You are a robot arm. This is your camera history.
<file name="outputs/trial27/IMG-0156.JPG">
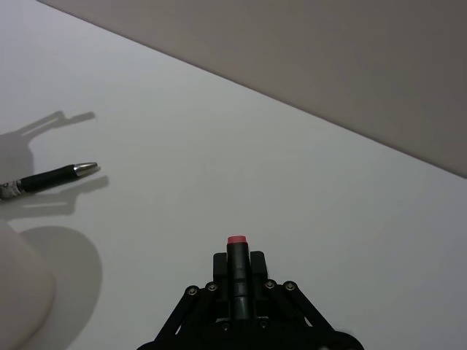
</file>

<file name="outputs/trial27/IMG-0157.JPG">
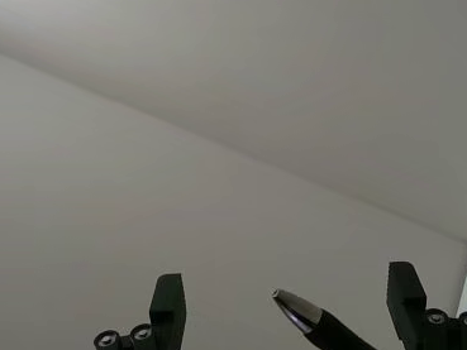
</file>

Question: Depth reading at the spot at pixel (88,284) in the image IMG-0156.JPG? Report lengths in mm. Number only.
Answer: 189

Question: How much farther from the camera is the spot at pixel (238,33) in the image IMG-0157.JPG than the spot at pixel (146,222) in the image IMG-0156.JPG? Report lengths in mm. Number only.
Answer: 319

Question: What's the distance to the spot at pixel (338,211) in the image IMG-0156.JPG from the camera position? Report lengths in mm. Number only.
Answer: 210

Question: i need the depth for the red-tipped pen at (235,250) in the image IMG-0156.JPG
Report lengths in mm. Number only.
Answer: 152

